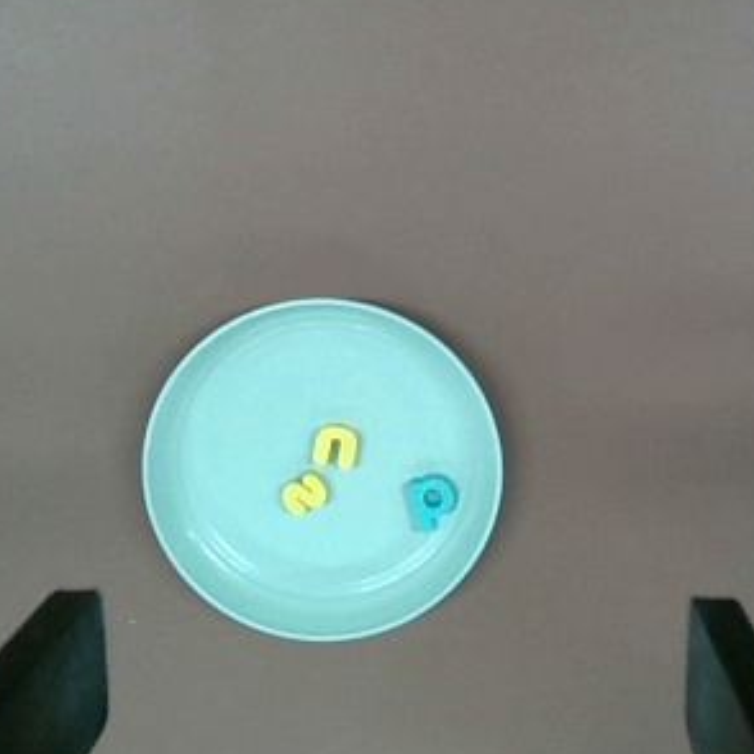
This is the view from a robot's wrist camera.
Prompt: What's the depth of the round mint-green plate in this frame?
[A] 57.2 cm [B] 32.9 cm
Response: [A]

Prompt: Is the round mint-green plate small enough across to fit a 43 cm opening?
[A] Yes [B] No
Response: [A]

